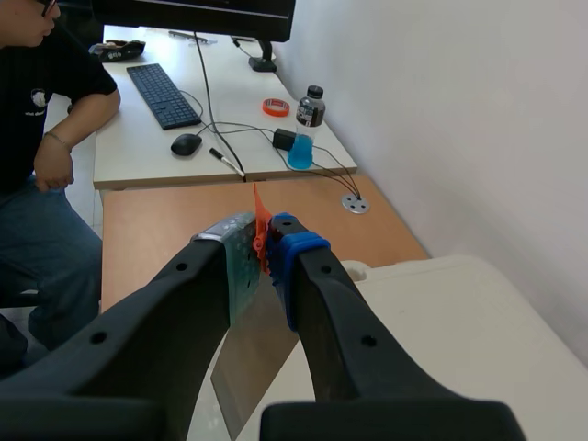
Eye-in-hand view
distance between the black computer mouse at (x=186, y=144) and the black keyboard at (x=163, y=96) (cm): 28.3
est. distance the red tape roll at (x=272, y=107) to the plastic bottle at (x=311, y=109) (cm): 35.8
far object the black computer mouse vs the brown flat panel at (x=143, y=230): black computer mouse
